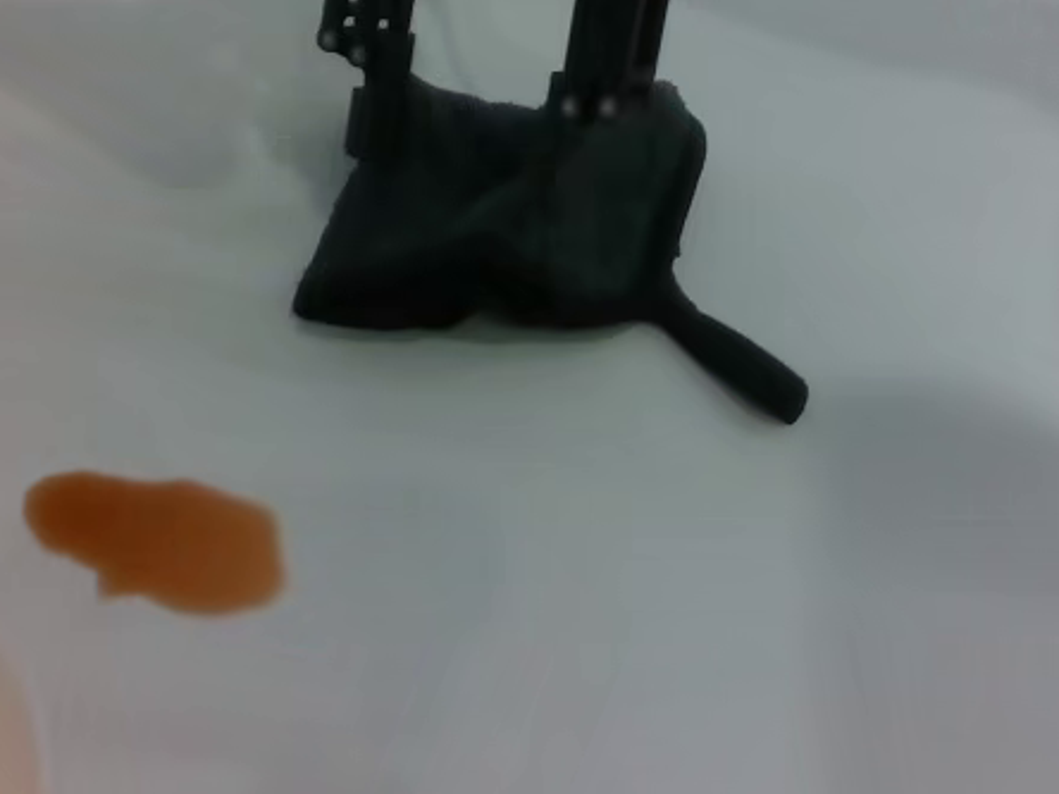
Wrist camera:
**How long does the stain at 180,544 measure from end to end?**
5.0 centimeters

